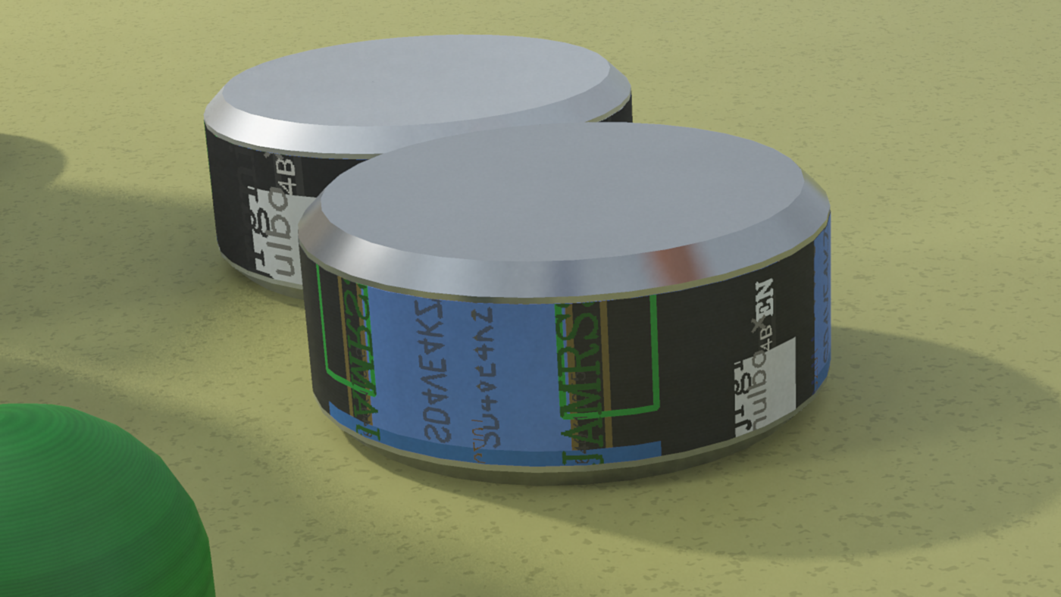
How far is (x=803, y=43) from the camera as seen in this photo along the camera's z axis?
558 millimetres

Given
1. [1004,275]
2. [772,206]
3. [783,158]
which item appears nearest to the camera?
[772,206]

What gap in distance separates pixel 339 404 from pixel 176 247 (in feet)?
0.39

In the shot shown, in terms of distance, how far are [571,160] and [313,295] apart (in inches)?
2.04

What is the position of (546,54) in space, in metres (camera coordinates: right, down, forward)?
(0.003, -0.050, 0.402)

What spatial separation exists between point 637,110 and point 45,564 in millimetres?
314

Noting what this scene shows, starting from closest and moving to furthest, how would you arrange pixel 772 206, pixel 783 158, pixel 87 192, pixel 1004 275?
pixel 772 206 < pixel 783 158 < pixel 1004 275 < pixel 87 192

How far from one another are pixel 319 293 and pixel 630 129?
0.236 ft

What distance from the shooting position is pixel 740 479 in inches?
11.35

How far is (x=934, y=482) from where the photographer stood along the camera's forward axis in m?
0.28

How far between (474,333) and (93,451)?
0.08 m

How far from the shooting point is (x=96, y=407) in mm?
328

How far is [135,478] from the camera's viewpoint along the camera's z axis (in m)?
0.21

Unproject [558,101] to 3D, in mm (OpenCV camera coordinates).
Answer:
(5, -37, 365)

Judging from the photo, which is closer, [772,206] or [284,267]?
[772,206]

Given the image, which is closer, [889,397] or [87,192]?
[889,397]

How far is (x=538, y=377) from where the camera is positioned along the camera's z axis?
0.28m

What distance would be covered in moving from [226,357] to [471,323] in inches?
3.22

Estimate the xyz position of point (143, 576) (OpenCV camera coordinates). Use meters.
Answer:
(-0.041, 0.029, 0.206)

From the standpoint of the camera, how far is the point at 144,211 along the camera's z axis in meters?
0.43

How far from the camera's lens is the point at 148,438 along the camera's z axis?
31.4 centimetres

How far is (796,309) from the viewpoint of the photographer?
294 mm

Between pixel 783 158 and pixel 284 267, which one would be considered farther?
pixel 284 267
